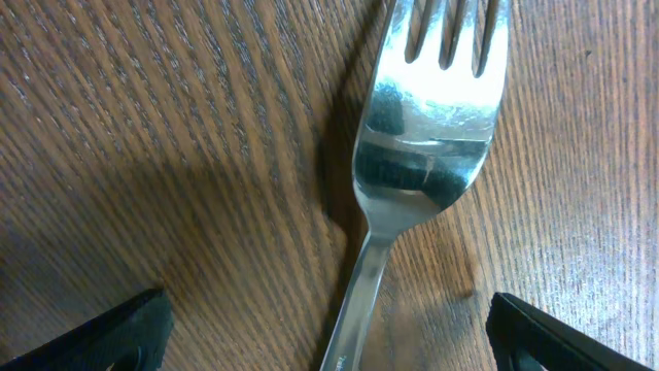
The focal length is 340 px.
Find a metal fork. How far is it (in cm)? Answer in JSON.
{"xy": [428, 114], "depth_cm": 6.4}
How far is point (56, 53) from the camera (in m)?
0.071
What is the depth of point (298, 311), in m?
0.100
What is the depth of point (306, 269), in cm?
9.5
